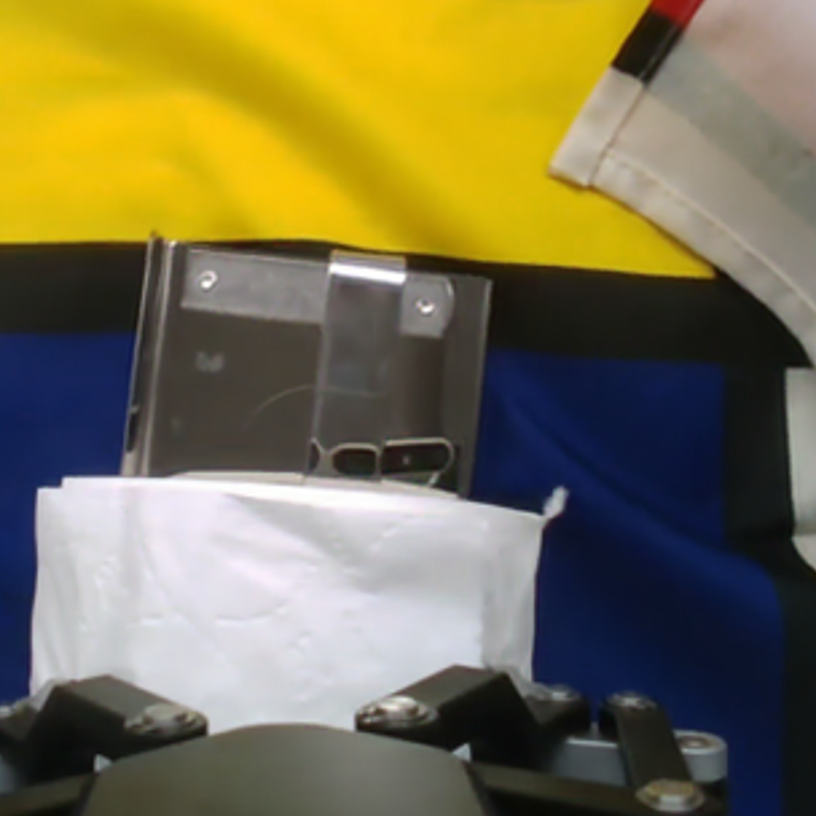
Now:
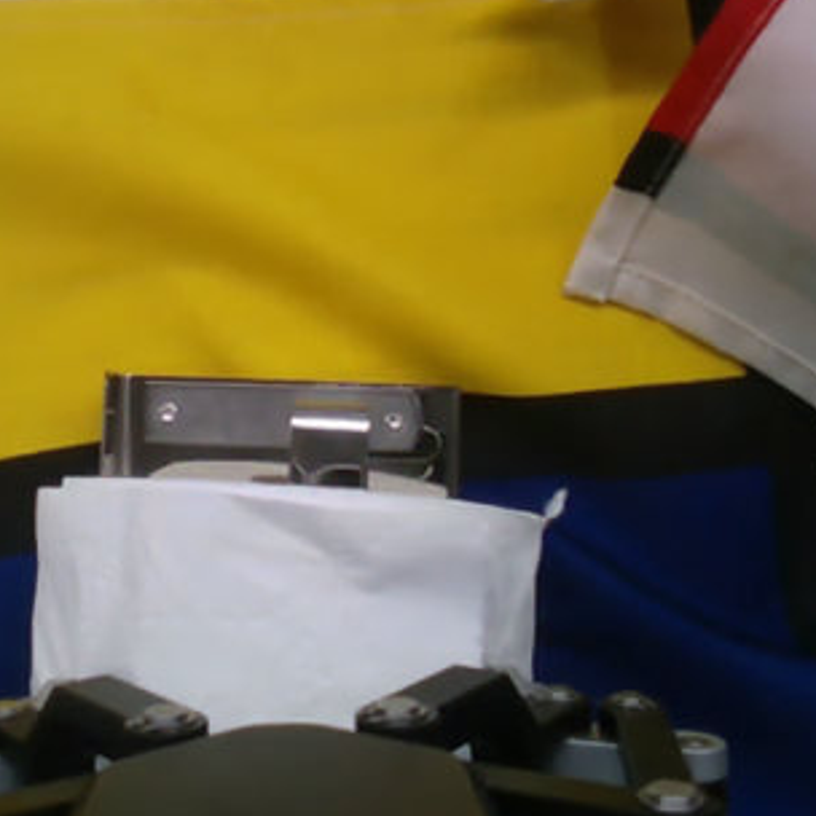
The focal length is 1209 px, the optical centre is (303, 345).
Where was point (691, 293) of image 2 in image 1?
[671, 186]
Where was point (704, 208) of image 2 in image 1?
[692, 97]
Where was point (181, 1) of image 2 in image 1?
out of view
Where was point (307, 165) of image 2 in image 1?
[317, 10]
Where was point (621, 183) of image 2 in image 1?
[617, 65]
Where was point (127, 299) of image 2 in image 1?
[126, 111]
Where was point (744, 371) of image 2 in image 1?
[713, 273]
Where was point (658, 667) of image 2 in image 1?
[587, 539]
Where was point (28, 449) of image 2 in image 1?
[10, 237]
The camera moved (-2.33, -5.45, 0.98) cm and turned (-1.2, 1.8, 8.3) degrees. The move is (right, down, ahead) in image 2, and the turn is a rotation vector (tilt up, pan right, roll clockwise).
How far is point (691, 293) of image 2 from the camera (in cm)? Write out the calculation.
Match in image 1: (671, 186)
Lens distortion: small
Without the rotation = (671, 186) rotated by (1.2, -1.8, -8.3) degrees = (603, 113)
Disparity in y = 113 - 293 = -180 px
Pixels from centre = 113 - 345 = -232 px
Depth = (focal length * move down - pixels from centre * move ahead) / disparity = (1209 * (-5.45) - (-232) * 0.98) / (-180) = (-6589.05 - (-227.36)) / (-180) = -6361.69 / (-180) = 35.3 cm
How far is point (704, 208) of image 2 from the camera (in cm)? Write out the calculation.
Match in image 1: (692, 97)
Lens distortion: small
Without the rotation = (692, 97) rotated by (1.2, -1.8, -8.3) degrees = (611, 22)
Disparity in y = 22 - 208 = -186 px
Pixels from centre = 22 - 345 = -323 px
Depth = (focal length * move down - pixels from centre * move ahead) / disparity = (1209 * (-5.45) - (-323) * 0.98) / (-186) = (-6589.05 - (-316.54)) / (-186) = -6272.51 / (-186) = 33.7 cm
